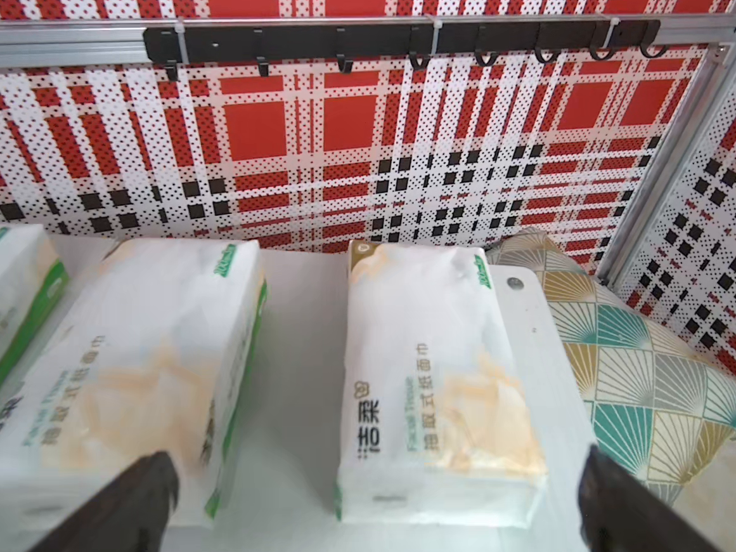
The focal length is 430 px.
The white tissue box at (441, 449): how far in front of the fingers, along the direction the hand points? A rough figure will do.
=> About 6 centimeters.
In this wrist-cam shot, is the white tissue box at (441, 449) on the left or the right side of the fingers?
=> Right.
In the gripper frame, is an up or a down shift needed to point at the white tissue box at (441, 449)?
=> Down.
